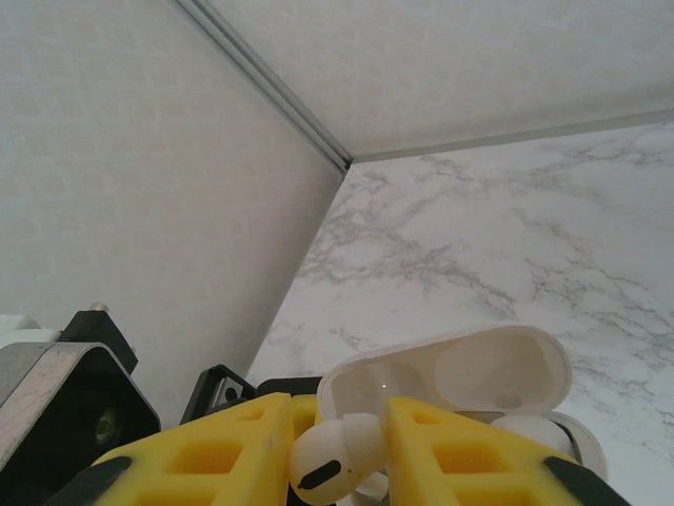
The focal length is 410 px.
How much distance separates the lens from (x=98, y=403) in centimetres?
9.5

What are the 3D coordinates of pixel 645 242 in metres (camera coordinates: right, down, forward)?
(0.304, -0.010, 0.404)

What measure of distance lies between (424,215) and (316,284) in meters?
0.215

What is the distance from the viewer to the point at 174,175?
0.649 metres

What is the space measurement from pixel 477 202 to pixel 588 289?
19.5 cm

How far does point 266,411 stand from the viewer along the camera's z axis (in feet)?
0.263

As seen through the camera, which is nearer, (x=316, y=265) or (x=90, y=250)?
(x=90, y=250)

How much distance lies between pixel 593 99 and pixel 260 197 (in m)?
0.535

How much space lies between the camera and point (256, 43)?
666mm

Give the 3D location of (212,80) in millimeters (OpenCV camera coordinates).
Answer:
(-211, -287, 683)

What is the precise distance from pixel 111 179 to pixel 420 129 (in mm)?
488

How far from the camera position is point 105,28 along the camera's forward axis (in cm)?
57.0

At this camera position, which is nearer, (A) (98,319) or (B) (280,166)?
(A) (98,319)

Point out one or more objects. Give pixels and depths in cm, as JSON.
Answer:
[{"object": "white earbud", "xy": [329, 466], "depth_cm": 8.4}, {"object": "open lid", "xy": [463, 374], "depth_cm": 9.5}]

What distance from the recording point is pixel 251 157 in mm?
745

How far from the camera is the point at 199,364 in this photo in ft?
2.274

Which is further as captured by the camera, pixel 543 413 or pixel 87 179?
pixel 87 179

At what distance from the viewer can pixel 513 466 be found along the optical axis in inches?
2.43
